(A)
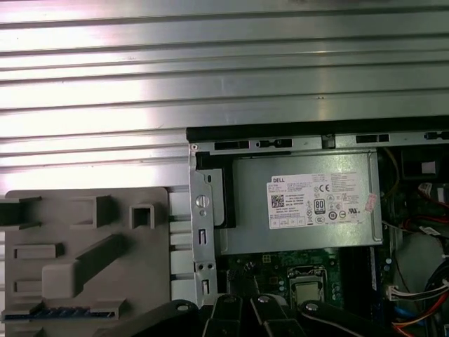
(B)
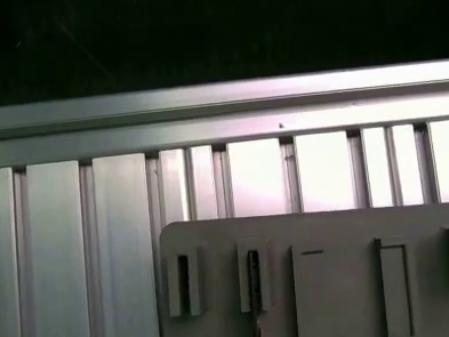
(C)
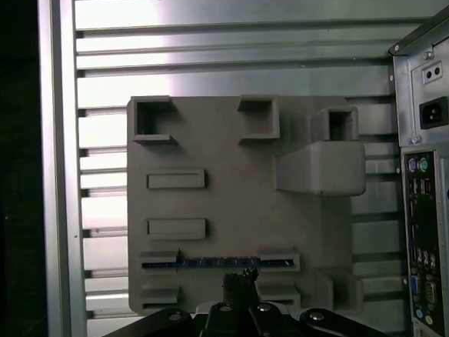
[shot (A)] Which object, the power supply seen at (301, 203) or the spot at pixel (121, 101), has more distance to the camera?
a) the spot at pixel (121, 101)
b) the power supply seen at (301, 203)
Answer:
a) the spot at pixel (121, 101)
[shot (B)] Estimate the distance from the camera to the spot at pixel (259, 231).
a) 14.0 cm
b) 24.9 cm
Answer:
b) 24.9 cm
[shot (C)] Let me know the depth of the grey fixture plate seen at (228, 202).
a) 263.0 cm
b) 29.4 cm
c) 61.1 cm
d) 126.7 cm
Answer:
b) 29.4 cm
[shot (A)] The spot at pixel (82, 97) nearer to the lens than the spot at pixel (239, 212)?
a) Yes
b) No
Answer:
b) No
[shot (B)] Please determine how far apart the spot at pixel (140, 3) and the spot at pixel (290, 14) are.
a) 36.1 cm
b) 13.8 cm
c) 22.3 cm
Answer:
a) 36.1 cm
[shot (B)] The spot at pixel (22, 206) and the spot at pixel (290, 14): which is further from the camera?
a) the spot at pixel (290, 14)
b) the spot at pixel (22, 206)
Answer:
a) the spot at pixel (290, 14)
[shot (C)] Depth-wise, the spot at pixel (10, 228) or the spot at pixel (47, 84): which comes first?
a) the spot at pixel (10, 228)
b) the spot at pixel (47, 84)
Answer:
b) the spot at pixel (47, 84)
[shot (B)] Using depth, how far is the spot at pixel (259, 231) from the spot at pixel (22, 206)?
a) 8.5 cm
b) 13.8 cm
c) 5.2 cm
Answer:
b) 13.8 cm
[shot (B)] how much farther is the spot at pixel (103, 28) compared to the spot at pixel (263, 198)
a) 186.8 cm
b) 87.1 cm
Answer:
b) 87.1 cm
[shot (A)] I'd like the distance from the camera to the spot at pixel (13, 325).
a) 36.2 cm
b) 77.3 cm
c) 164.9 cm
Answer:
a) 36.2 cm
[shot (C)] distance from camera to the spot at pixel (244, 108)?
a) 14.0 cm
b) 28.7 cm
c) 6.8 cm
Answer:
b) 28.7 cm
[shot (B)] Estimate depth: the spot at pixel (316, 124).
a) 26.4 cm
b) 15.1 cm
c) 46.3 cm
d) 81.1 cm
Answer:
a) 26.4 cm
